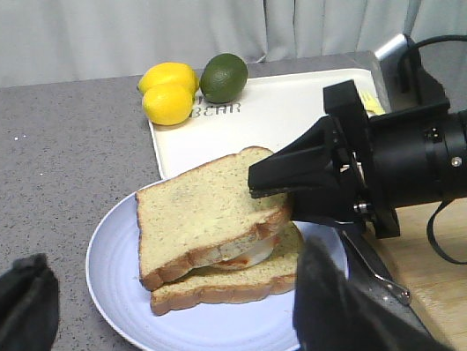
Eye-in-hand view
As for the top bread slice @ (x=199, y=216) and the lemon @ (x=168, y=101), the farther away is the lemon.
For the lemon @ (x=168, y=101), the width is 6.8 centimetres.
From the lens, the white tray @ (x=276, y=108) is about 64.3 centimetres away.
